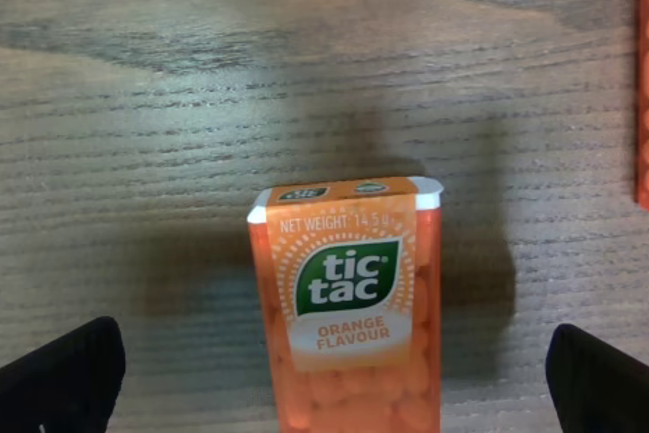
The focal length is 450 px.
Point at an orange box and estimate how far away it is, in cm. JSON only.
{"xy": [346, 235], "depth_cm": 8.9}
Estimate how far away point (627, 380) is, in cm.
7.0
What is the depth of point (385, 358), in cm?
9.6
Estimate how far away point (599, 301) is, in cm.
11.0
